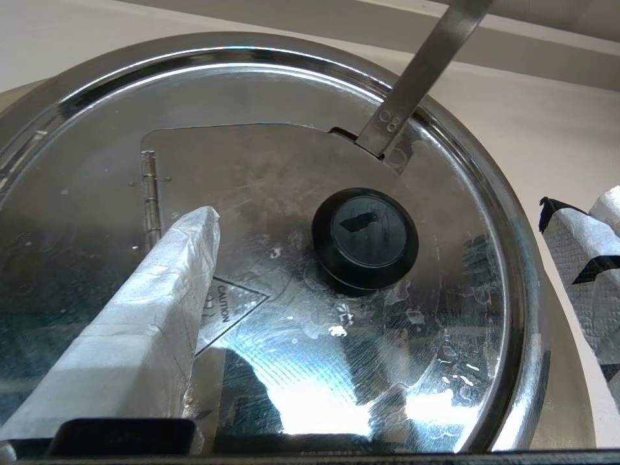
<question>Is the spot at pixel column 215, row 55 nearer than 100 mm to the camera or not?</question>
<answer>no</answer>
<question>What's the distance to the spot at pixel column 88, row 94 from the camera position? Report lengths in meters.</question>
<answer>Maybe 0.183 m.</answer>
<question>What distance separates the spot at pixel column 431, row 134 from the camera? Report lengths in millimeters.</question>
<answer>Somewhere near 207 mm.</answer>
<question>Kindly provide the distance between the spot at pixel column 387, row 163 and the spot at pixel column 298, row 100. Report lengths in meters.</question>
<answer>Around 0.054 m.</answer>
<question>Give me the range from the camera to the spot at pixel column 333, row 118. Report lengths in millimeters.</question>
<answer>Somewhere near 203 mm.</answer>
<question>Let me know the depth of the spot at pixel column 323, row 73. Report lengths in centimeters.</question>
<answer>Roughly 21.2 cm from the viewpoint.</answer>
